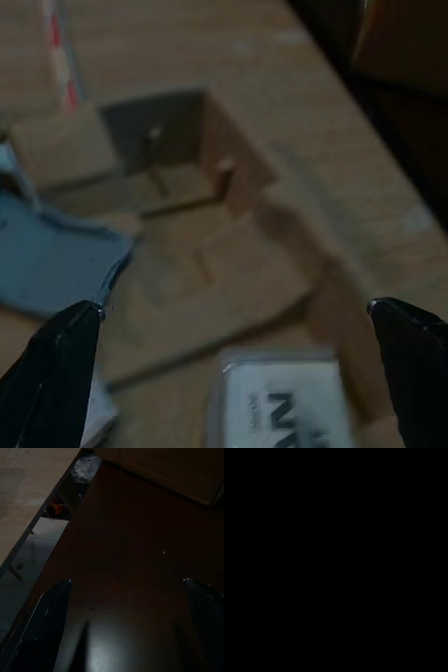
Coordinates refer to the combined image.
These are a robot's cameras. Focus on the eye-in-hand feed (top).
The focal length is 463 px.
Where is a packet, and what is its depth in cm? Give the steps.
Position in the image: (293, 446)
Opposite edges: (205, 438), (352, 436)
Span in pixels = sqrt((352 - 205)**2 + (438 - 436)**2) = 147 px
Real span ~ 5.0 cm
Distance from the camera = focal length * real span / span in pixels = 463 * 5.0 / 147 = 15.7 cm
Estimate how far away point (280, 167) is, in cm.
20.6
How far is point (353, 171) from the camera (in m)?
0.261
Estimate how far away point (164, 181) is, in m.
0.245
